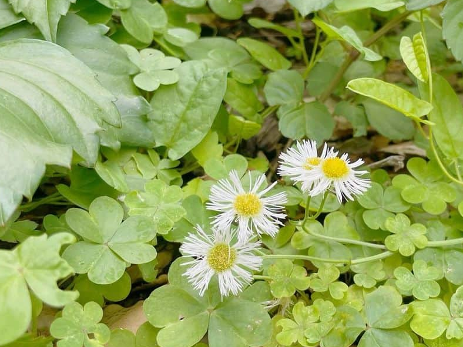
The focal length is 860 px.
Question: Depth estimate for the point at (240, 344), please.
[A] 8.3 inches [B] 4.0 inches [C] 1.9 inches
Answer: [A] 8.3 inches

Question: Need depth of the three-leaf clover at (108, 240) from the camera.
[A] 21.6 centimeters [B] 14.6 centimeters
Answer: [A] 21.6 centimeters

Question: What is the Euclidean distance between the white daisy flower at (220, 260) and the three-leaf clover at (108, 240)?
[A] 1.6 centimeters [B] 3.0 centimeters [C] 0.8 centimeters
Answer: [B] 3.0 centimeters

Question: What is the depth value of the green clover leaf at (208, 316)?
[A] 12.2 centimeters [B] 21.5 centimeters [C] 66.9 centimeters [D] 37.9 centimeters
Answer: [B] 21.5 centimeters

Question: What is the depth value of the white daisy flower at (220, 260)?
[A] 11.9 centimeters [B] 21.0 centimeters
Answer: [B] 21.0 centimeters

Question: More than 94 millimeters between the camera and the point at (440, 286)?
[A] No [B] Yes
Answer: [B] Yes

